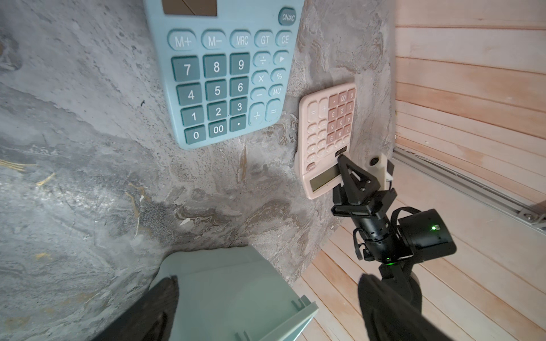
Prompt: Suppose the pink calculator at pixel x=327, y=130 stays put and the teal calculator at pixel x=224, y=82 is blown toward it. Would the teal calculator at pixel x=224, y=82 drift to the right in the photo?
Response: Yes

Prompt: Asked to hand over the left-hand one of the two as seen in the picture, which would you give, the pink calculator at pixel x=327, y=130 or the teal calculator at pixel x=224, y=82?
Response: The teal calculator

